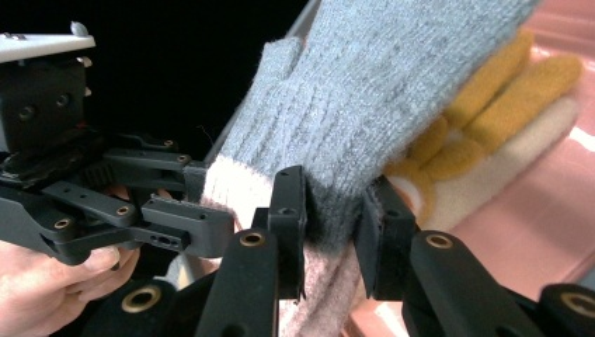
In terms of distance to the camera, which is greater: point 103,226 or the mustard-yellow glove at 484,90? That would be the mustard-yellow glove at 484,90.
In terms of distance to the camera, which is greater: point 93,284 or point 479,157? That would be point 93,284.
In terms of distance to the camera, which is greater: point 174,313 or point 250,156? That would be point 250,156.
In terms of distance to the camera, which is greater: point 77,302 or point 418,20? That would be point 77,302.
